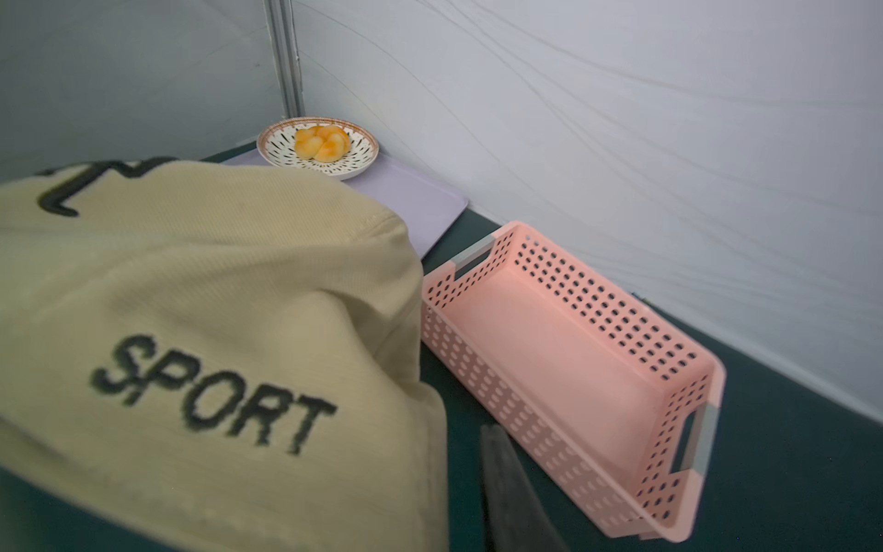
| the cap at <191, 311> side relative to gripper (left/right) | Left. |
